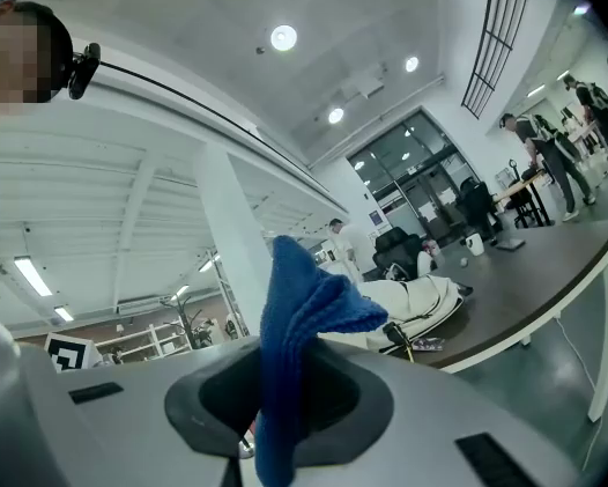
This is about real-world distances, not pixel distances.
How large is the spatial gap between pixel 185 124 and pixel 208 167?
0.454 m

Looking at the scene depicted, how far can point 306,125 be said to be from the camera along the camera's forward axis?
17.929ft

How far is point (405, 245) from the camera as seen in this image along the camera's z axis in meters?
1.664

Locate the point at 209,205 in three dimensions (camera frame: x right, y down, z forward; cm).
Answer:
(-67.2, -28.1, 113.1)

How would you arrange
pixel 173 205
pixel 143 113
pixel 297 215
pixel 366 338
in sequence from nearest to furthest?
1. pixel 366 338
2. pixel 143 113
3. pixel 173 205
4. pixel 297 215

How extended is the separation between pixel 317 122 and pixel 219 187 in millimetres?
5948

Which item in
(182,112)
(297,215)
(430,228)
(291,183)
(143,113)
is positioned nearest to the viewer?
(143,113)

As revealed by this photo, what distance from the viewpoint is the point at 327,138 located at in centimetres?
598.8

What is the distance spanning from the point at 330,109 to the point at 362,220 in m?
3.960

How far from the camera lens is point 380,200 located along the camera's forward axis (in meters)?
5.748

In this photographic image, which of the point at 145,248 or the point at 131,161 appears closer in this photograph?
the point at 131,161

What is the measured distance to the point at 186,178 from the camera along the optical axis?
1.654 meters

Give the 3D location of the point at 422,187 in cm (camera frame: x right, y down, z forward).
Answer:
(391.3, -181.9, 514.0)

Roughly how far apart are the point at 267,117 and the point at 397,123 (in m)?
4.432

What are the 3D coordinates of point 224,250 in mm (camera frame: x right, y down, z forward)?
(-511, 44, 1055)

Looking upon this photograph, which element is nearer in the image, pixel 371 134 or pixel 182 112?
pixel 182 112

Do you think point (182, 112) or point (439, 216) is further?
point (439, 216)

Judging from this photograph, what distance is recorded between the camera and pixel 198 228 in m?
2.588

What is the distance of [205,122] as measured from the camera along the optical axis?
124.1 cm

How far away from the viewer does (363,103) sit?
484.2 cm

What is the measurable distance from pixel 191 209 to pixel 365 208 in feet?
16.840

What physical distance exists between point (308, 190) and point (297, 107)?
3.701m

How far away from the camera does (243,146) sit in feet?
5.673
